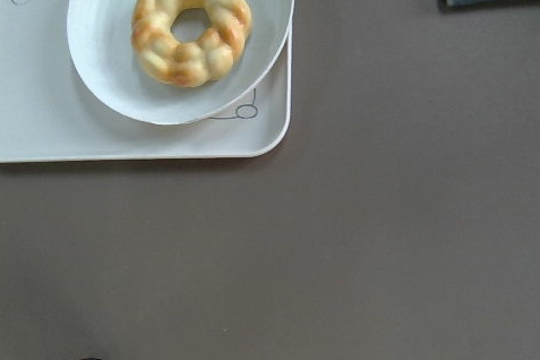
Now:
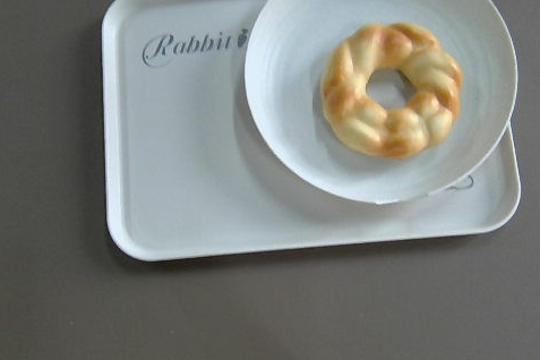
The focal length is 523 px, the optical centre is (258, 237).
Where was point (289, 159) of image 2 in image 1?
[101, 83]
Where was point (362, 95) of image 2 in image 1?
[159, 30]
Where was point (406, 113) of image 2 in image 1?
[190, 46]
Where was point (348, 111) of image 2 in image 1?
[144, 43]
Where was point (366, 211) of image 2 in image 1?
[163, 132]
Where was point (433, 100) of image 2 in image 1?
[213, 35]
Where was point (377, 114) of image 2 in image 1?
[166, 46]
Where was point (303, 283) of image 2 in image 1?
[106, 191]
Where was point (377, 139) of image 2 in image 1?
[164, 68]
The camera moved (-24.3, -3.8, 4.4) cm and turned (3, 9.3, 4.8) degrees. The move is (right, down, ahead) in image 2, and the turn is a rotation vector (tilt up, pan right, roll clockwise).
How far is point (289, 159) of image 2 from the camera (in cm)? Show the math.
Same point in image 1: (101, 83)
Lens distortion: small
Without the rotation = (101, 83) rotated by (-3, -9.3, -4.8) degrees = (-6, 121)
Shift in x = -6 - 289 = -295 px
Pixels from centre = -6 - 258 = -264 px
Depth = (focal length * move right - pixels from centre * move ahead) / shift = (523 * (-24.3) - (-264) * 4.4) / (-295) = (-12708.9 - (-1161.6)) / (-295) = -11547.3 / (-295) = 39.1 cm
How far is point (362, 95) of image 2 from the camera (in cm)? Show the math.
Same point in image 1: (159, 30)
Lens distortion: small
Without the rotation = (159, 30) rotated by (-3, -9.3, -4.8) degrees = (54, 65)
Shift in x = 54 - 362 = -308 px
Pixels from centre = 54 - 258 = -204 px
Depth = (focal length * move right - pixels from centre * move ahead) / shift = (523 * (-24.3) - (-204) * 4.4) / (-308) = (-12708.9 - (-897.6)) / (-308) = -11811.3 / (-308) = 38.3 cm
